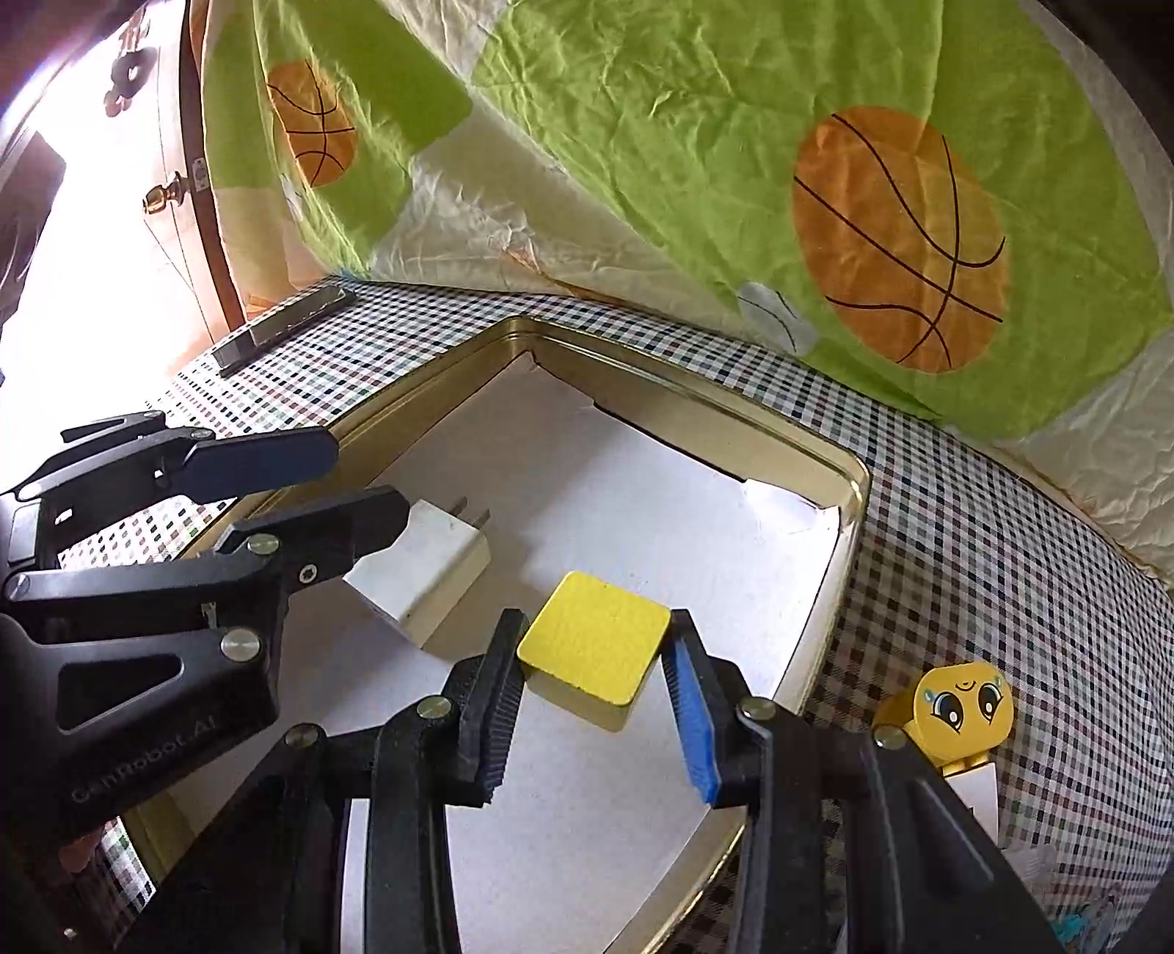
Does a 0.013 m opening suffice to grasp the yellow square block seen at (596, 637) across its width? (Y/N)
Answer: N
